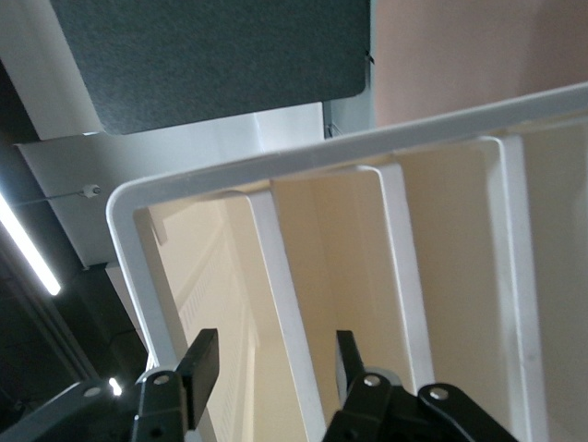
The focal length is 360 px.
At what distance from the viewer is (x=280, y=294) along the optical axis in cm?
18.6

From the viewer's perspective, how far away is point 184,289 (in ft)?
0.696

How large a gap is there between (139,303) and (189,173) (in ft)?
0.219

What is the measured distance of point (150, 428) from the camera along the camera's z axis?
3.35 inches

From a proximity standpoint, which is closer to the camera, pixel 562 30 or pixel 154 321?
pixel 154 321

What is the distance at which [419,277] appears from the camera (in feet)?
0.644

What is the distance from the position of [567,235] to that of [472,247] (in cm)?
7.4

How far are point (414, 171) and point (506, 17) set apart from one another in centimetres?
20.7

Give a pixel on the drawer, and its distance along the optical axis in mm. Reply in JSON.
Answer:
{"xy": [277, 277], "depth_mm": 184}

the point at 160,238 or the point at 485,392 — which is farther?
the point at 485,392

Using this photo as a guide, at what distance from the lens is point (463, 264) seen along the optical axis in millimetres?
229

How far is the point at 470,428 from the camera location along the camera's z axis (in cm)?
9.1

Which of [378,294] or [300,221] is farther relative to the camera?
[300,221]

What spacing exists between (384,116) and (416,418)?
566 mm

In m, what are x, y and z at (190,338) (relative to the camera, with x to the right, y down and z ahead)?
(-0.059, 0.067, 0.203)

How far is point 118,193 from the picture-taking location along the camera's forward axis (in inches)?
6.42

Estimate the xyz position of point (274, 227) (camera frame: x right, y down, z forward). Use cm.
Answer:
(-1.0, 0.3, 17.9)

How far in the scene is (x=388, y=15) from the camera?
522 millimetres
